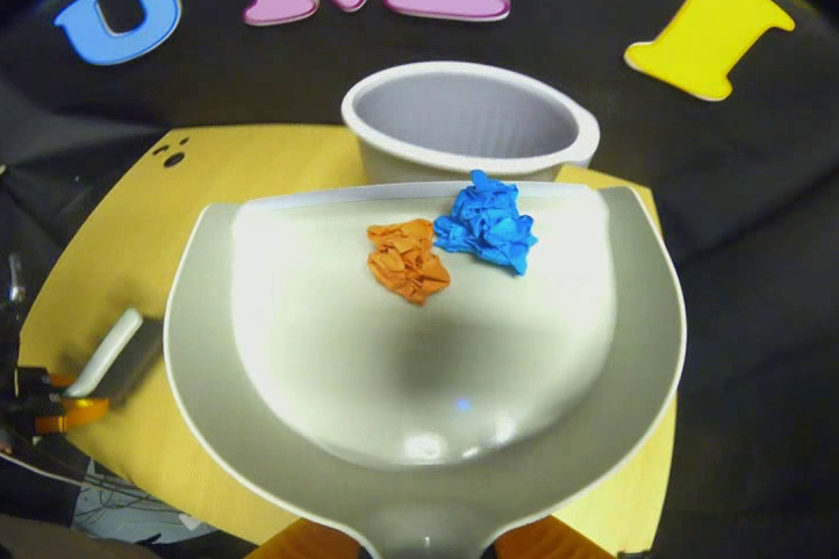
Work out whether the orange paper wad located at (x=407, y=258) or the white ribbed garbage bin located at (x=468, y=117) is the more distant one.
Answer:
the white ribbed garbage bin
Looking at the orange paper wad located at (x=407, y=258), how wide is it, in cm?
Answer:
3.1 cm
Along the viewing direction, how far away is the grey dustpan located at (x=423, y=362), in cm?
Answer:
15.6 cm
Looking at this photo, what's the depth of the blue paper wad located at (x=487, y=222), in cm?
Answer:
16.1 cm
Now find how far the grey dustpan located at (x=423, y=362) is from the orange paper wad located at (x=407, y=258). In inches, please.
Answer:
2.1 in
